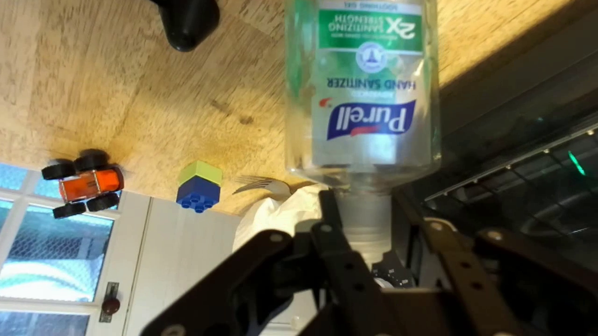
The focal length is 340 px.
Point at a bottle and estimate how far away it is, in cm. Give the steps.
Position in the image: (364, 118)
Edges: (288, 97), (437, 96)
Size in pixels = sqrt((437 - 288)^2 + (97 - 96)^2) = 149 px
Physical size: about 6.6 cm
Distance = focal length * physical size / size in pixels = 340 * 6.6 / 149 = 15.1 cm
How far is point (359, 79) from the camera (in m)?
0.139
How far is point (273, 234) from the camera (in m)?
0.120
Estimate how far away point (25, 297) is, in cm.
128.7
